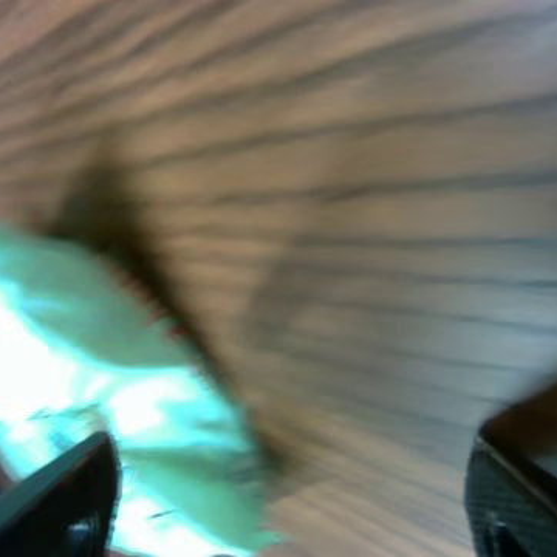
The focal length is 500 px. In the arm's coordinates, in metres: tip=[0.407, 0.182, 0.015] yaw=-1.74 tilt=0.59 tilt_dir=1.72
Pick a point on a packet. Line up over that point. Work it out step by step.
Packet: pixel (95, 395)
Spot straight below the gripper: (345, 387)
Gap right in the picture ≈ -0.056 m
Gap up in the picture ≈ -0.013 m
Picture right, in the arm's axes = (cos(yaw), sin(yaw)) = (cos(-1.74), sin(-1.74)) = (-0.168, -0.986)
Picture up, in the arm's axes = (-sin(yaw), cos(yaw)) = (0.986, -0.168)
Move = gap right · picture right + gap up · picture up = -0.056 · (-0.168, -0.986) + (-0.013) · (0.986, -0.168) = (-0.003, 0.057) m
Goal = tip + move = (0.407, 0.182) + (-0.003, 0.057) = (0.404, 0.239) m
Distance to move = √((-0.003)² + 0.057²) = 0.057 m
Lined up before the move (within 0.02 m)? 0.057 ≥ 0.02, so no
